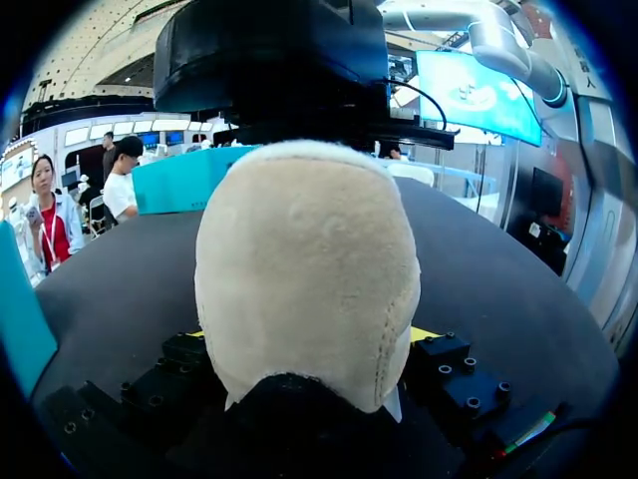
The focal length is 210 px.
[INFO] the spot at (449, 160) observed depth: 355.7 cm
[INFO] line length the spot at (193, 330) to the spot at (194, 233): 22.8 cm
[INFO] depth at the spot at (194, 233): 31.6 cm
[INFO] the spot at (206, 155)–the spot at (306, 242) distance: 43.5 cm
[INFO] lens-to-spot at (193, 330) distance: 13.6 cm
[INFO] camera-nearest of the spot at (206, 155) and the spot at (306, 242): the spot at (306, 242)
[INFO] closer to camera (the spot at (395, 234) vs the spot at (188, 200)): the spot at (395, 234)
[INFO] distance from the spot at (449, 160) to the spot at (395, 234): 480.6 cm
